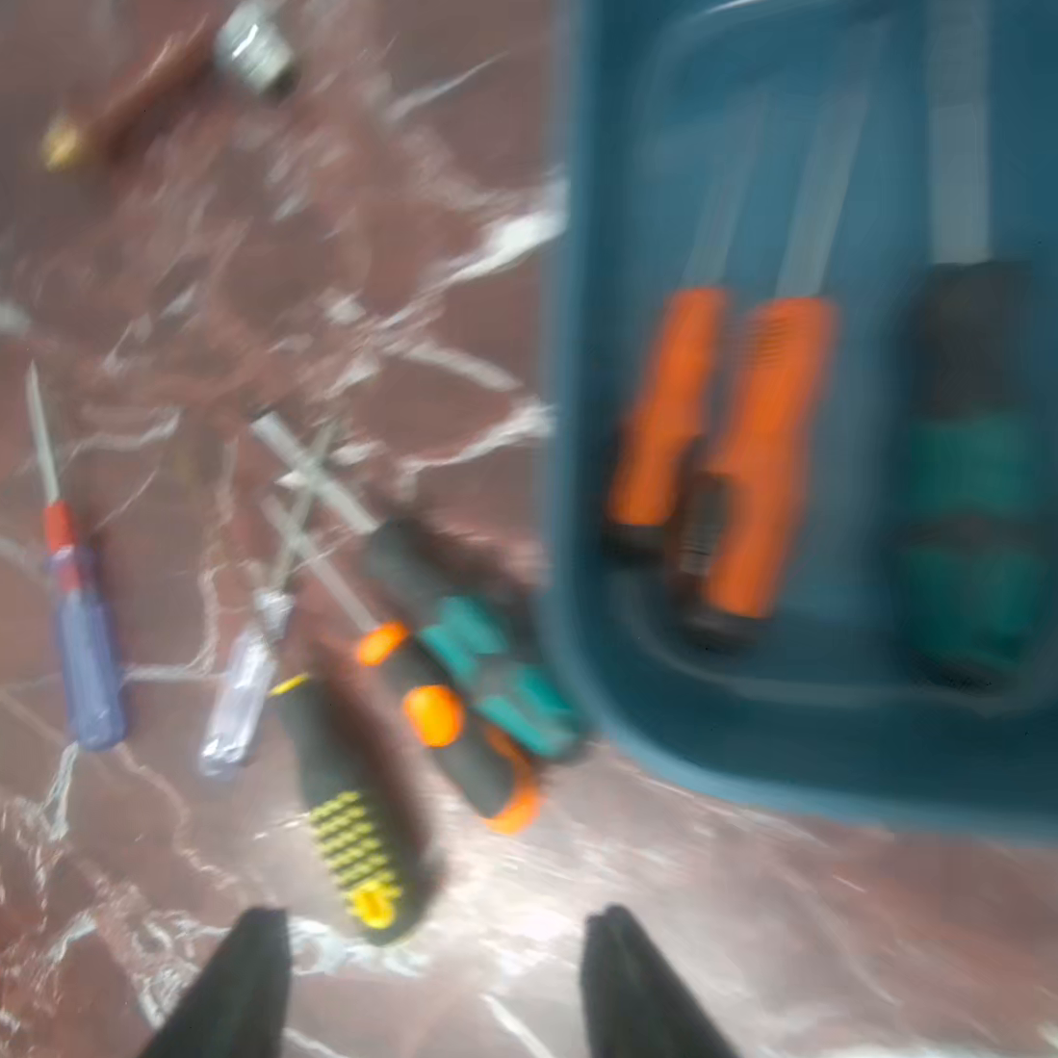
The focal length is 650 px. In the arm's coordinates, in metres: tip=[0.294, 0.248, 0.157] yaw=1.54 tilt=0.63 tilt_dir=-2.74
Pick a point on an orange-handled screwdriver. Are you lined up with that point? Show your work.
Orange-handled screwdriver: at (482, 763)
Spot straight below the gripper: (553, 763)
Offset right in the picture ≈ -0.021 m
Offset up in the picture ≈ 0.002 m
Picture right, in the arm's axes = (cos(yaw), sin(yaw)) = (cos(1.54), sin(1.54)) = (0.031, 1.000)
Picture up, in the arm's axes = (-sin(yaw), cos(yaw)) = (-1.000, 0.031)
Move = offset right × picture right + offset up × picture up = -0.021 × (0.031, 1.000) + 0.002 × (-1.000, 0.031) = (-0.003, -0.021) m
Goal = tip + move = (0.294, 0.248) + (-0.003, -0.021) = (0.291, 0.227) m
Distance to move = √((-0.003)² + (-0.021)²) = 0.021 m
Lined up (within 0.02 m)? 0.021 ≥ 0.02, so no
